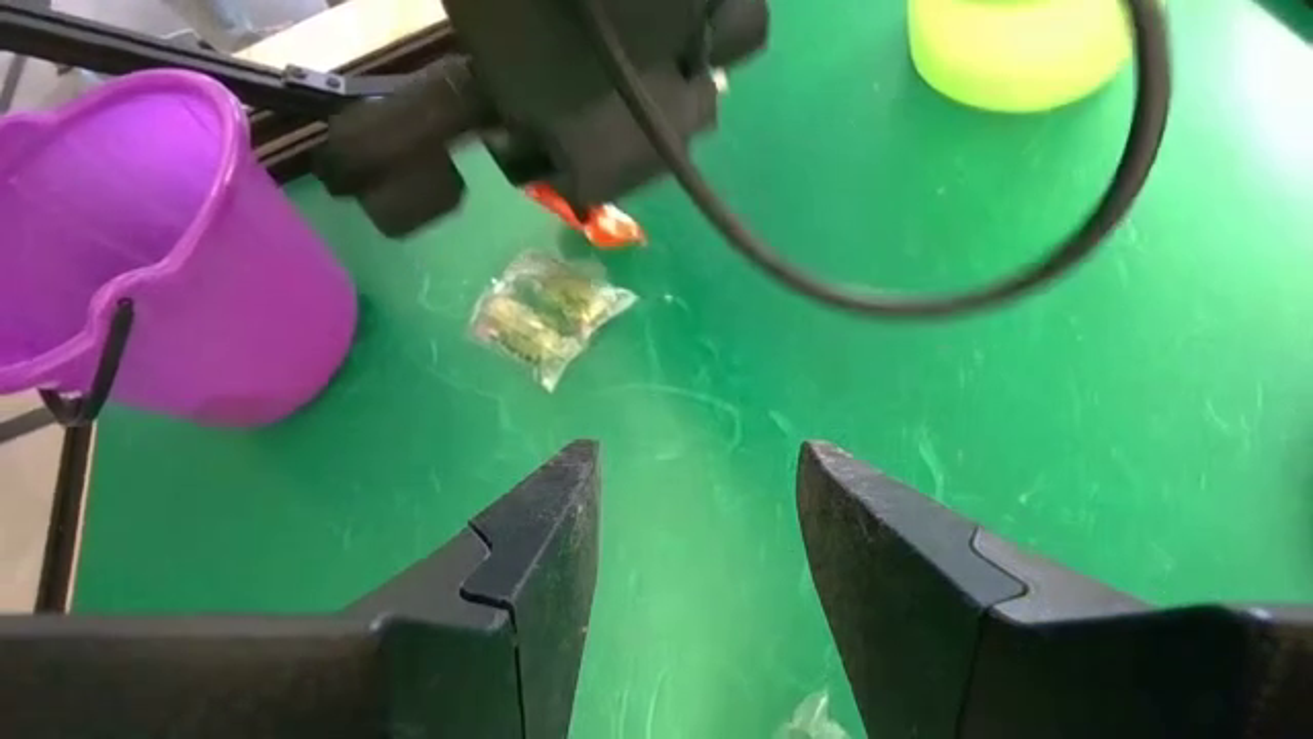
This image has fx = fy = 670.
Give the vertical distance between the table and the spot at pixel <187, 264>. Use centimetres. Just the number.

12.9

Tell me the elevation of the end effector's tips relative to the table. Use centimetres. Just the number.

18.4

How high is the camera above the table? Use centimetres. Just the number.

29.0

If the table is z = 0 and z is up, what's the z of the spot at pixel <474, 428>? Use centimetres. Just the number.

0.0

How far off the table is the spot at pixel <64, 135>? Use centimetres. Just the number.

12.5

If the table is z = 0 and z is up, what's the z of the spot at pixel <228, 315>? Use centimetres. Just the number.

9.1

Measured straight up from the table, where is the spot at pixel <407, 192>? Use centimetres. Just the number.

11.8

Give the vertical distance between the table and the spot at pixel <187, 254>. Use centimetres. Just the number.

13.1

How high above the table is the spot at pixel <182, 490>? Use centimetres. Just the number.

0.0

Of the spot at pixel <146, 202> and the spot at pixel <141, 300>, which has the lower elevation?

spot at pixel <146, 202>

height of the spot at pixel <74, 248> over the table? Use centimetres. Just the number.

9.0

